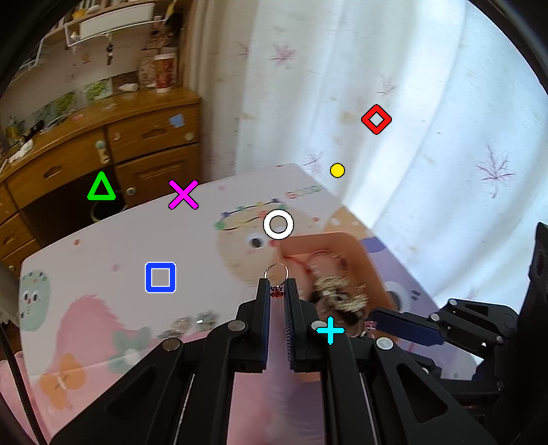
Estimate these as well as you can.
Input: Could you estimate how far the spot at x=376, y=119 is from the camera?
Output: 30.2cm
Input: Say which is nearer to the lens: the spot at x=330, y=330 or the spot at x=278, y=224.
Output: The spot at x=330, y=330
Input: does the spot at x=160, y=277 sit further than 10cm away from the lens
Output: Yes
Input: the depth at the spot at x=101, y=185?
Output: 80.0cm
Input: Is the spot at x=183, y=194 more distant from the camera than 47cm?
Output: No
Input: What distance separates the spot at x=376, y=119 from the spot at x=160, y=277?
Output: 42.7cm
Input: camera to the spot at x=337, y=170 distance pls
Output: 39.3cm
